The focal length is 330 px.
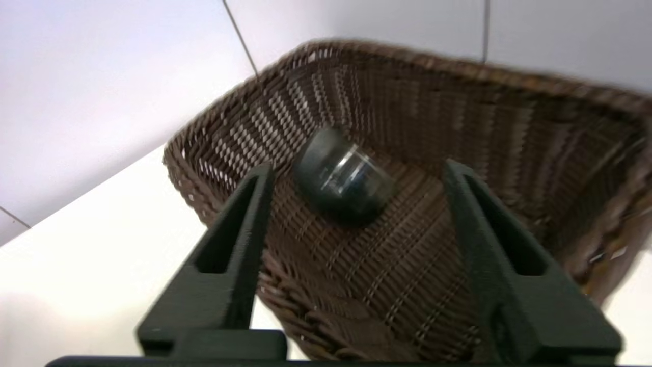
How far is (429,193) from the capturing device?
0.293 metres

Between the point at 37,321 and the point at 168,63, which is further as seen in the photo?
the point at 168,63

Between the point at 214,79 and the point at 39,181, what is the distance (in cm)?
27.7

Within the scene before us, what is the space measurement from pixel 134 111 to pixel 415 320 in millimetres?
467

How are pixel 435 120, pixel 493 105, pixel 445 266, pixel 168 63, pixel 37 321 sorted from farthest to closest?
pixel 168 63, pixel 37 321, pixel 435 120, pixel 445 266, pixel 493 105

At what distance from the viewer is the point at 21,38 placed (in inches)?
14.67

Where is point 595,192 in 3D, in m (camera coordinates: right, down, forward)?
(0.149, 0.004, 0.184)

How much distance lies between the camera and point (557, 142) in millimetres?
201

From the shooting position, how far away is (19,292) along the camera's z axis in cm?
35.7

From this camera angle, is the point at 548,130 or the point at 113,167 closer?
the point at 548,130

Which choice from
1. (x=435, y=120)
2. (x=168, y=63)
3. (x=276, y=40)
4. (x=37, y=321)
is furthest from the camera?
(x=168, y=63)

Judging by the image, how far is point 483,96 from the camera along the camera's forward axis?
0.731ft

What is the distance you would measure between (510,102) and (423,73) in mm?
67

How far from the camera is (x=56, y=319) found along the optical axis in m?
0.314

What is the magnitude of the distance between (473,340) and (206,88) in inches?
19.34

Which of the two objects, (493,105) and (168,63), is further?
(168,63)

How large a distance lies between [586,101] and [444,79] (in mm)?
89

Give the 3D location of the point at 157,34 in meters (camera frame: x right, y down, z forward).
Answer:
(-0.234, -0.205, 0.447)

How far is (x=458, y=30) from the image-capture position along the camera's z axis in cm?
23.5

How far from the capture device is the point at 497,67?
210 millimetres

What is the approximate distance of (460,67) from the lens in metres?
0.227

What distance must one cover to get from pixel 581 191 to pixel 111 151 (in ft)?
1.820

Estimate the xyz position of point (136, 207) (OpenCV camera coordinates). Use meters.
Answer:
(-0.241, 0.027, 0.412)
